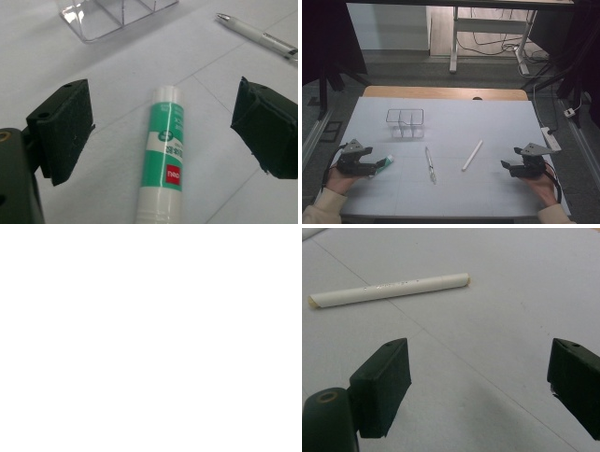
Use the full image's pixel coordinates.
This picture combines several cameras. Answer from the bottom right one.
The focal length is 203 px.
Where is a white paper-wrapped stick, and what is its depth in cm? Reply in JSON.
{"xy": [388, 287], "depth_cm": 18.7}
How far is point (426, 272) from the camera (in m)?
0.219
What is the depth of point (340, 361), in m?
0.153
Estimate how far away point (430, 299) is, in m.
0.195
